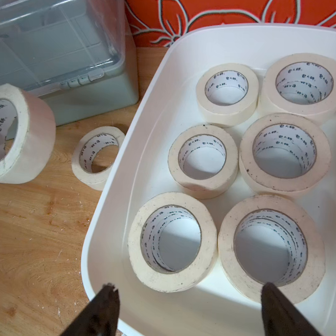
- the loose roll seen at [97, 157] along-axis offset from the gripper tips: 34.7 cm.
